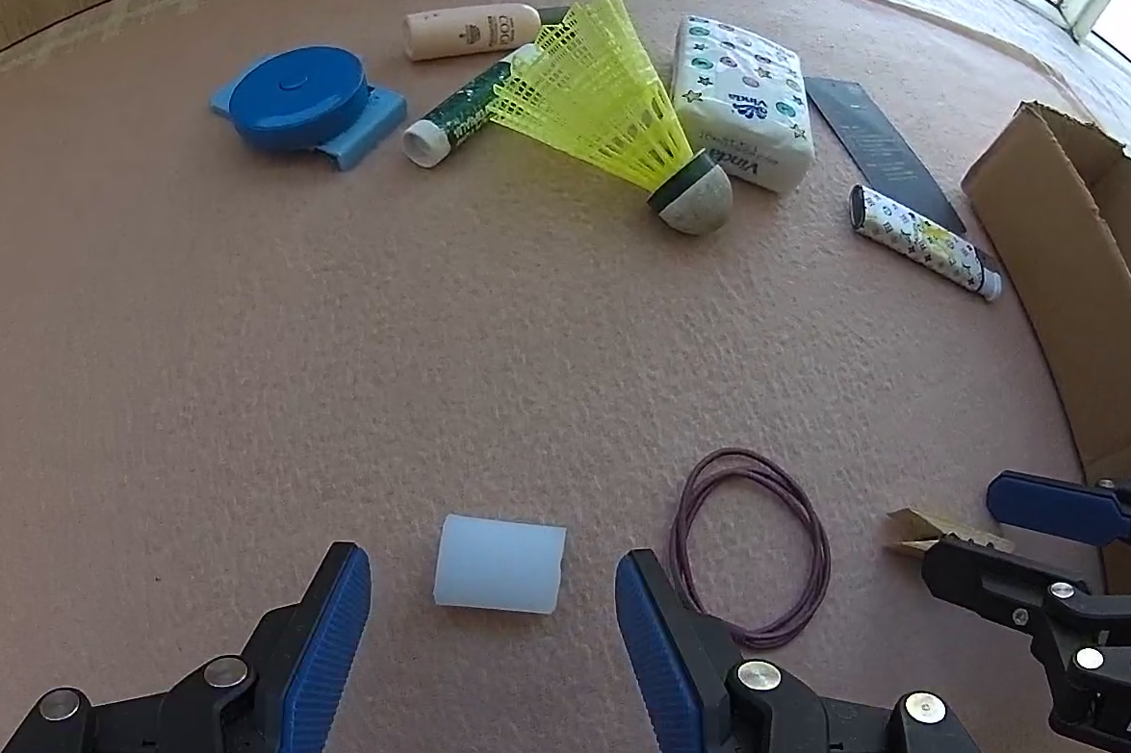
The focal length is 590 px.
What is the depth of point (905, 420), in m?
0.165
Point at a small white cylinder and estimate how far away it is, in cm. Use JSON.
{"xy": [492, 564], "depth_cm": 13.3}
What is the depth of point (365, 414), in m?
0.156
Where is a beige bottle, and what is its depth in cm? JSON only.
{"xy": [502, 26], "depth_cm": 20.1}
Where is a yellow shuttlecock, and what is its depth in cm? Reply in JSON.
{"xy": [588, 95], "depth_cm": 15.7}
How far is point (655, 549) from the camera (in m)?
0.147
